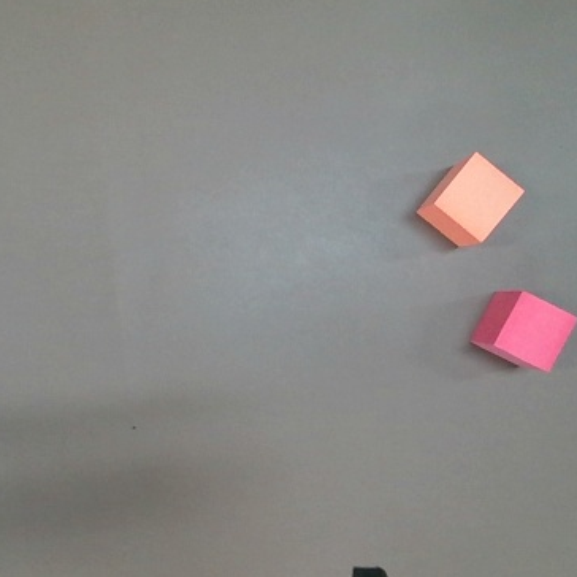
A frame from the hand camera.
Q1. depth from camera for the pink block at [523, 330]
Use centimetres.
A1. 59.3 centimetres from the camera.

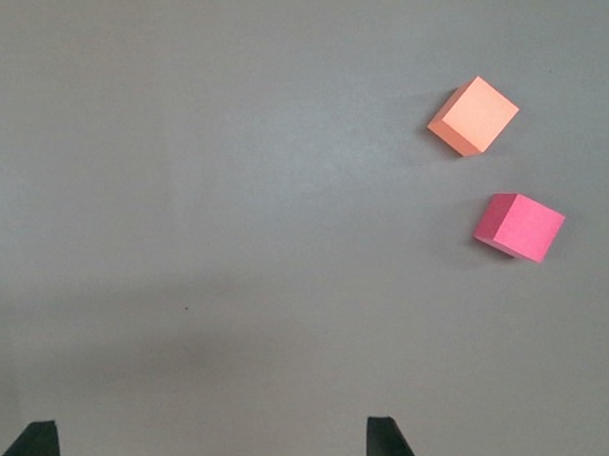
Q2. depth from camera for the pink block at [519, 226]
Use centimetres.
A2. 59.1 centimetres from the camera.

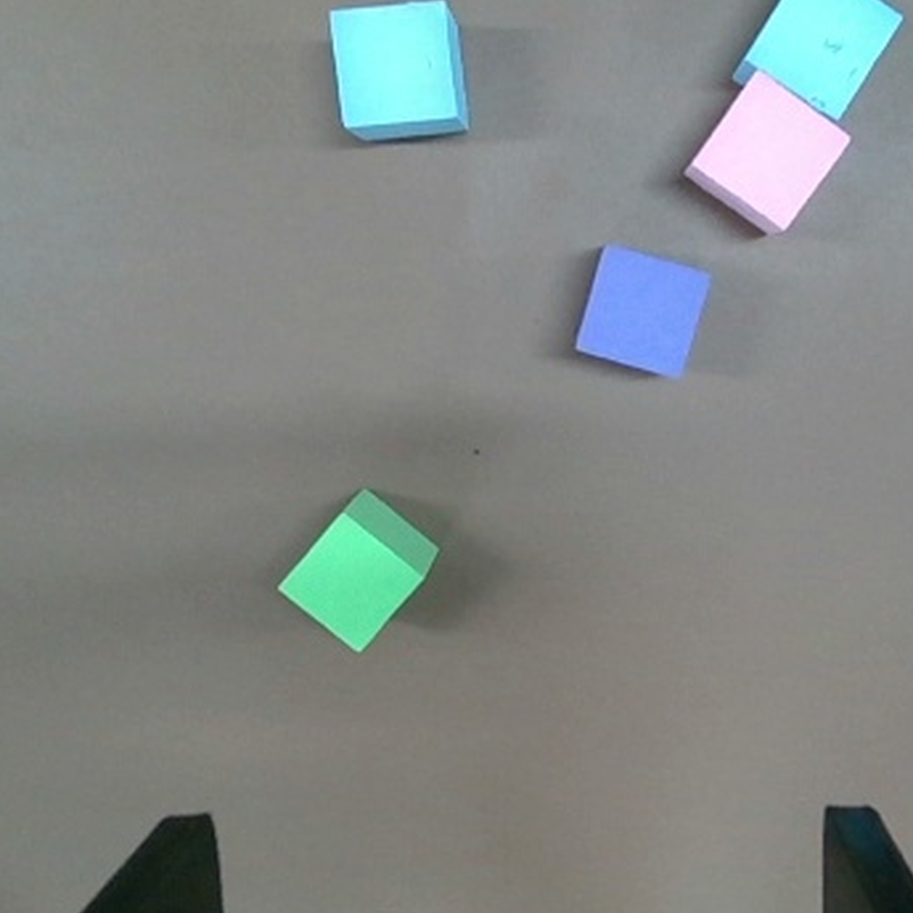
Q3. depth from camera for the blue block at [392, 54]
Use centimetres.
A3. 53.2 centimetres from the camera.

